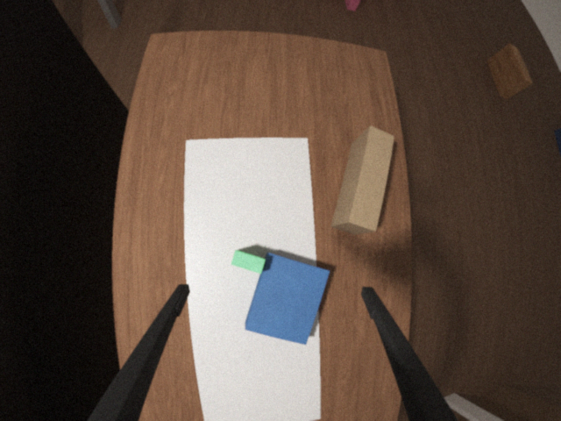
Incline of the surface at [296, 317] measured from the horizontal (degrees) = 0
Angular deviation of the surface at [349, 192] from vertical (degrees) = 0
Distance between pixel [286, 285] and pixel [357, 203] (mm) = 186
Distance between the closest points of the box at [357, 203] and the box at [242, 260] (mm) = 149
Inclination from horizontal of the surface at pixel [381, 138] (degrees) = 0
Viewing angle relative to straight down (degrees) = 11
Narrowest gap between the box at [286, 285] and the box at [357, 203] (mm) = 85
